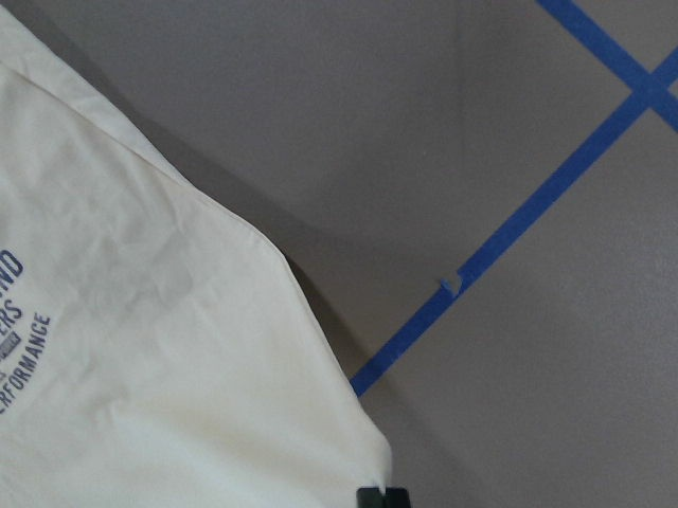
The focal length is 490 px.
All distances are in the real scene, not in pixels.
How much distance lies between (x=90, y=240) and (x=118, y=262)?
0.063 feet

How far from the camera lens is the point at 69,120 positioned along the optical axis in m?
0.263

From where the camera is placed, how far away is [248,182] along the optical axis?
0.840 ft

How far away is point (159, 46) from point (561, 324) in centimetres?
24.8

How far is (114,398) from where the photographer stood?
0.260m

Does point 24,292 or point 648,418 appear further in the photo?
point 24,292

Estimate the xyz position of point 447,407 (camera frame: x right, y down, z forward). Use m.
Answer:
(0.056, 0.082, 0.257)

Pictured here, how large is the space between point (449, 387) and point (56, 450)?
0.712 ft

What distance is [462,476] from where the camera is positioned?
0.852 ft

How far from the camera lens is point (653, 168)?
226 mm

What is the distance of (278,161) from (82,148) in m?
0.107

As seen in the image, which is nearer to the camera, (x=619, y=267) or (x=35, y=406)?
(x=619, y=267)

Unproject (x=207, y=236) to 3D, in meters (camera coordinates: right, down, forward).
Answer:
(-0.070, -0.008, 0.257)

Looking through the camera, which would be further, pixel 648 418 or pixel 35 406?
pixel 35 406

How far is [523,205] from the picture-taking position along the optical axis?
0.237 m

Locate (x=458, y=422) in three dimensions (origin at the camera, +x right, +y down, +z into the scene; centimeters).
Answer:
(6.2, 8.9, 25.7)

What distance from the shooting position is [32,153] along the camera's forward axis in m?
0.264

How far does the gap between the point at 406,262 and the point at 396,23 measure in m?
0.116

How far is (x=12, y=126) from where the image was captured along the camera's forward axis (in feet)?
0.868

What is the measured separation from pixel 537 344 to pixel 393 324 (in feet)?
0.237

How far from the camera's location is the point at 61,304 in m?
0.267
